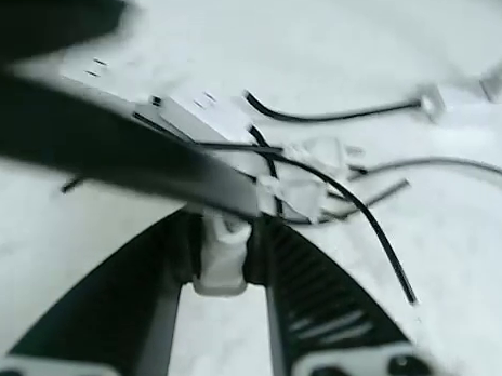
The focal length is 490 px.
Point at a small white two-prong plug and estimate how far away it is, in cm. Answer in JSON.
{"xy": [220, 267], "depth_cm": 12.3}
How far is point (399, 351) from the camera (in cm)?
7.9
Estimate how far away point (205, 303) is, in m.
0.247
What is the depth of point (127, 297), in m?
0.096
